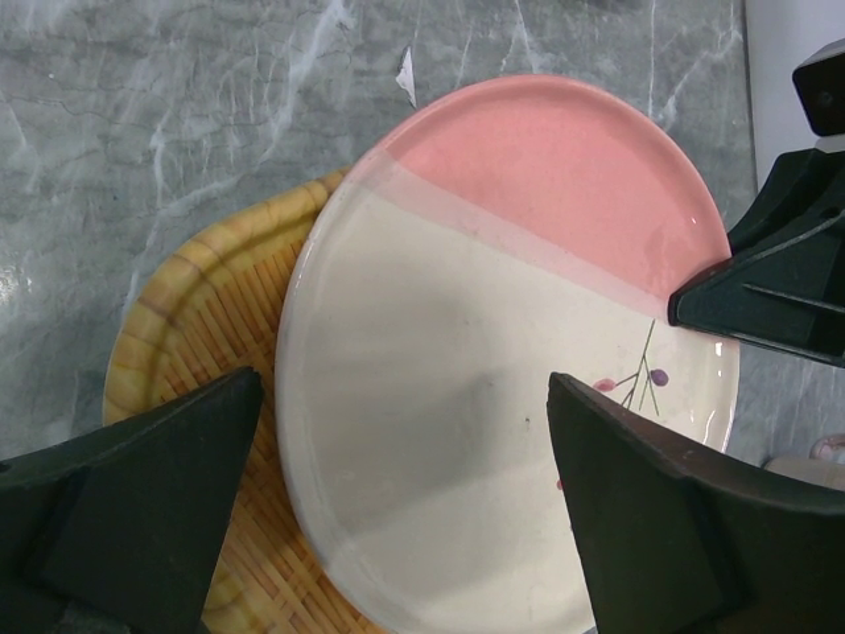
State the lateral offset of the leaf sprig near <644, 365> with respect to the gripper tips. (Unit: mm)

right: 106 mm

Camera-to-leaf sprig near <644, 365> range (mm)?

231 mm

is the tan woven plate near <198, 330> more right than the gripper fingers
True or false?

false

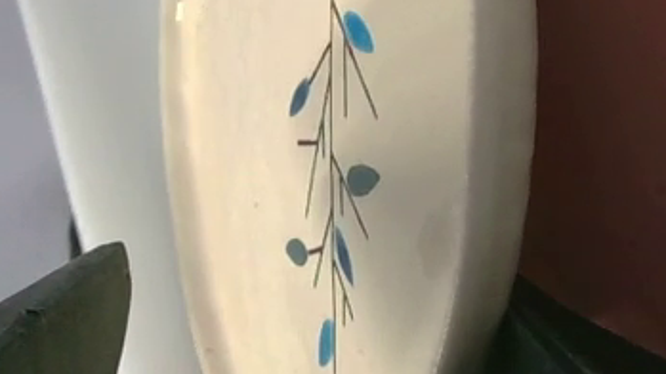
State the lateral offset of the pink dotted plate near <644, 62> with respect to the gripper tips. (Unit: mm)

right: 58 mm

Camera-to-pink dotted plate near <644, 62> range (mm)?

120 mm

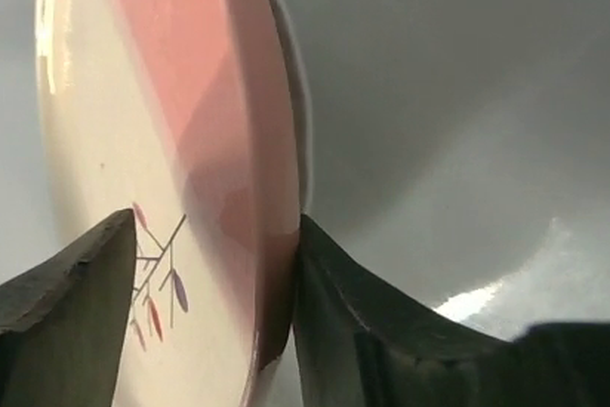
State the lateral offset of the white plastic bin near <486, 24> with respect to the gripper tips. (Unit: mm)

right: 78 mm

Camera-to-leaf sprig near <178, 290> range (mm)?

174 mm

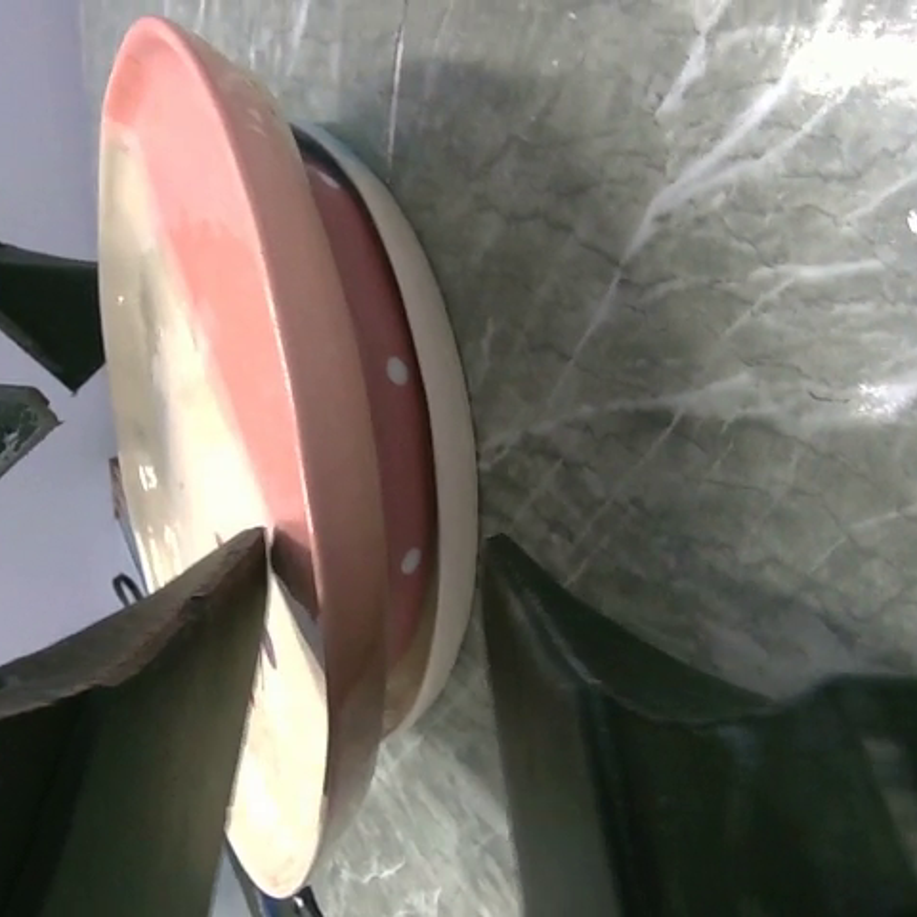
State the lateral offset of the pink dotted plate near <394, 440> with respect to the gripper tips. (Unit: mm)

right: 4 mm

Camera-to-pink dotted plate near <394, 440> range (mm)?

164 mm

